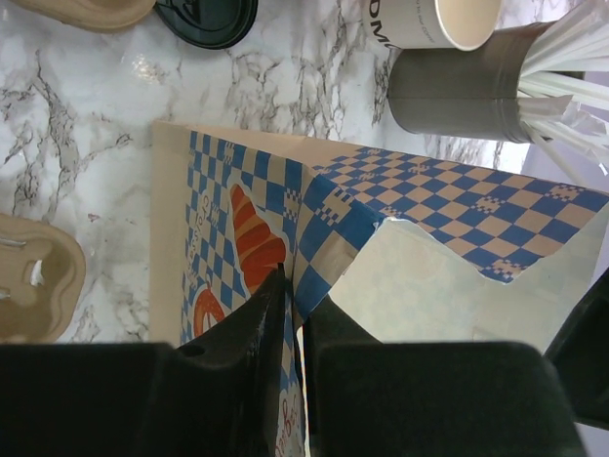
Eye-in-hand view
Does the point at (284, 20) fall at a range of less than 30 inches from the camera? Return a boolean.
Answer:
True
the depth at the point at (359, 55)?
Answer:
16 inches.
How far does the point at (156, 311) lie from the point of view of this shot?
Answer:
14 inches.
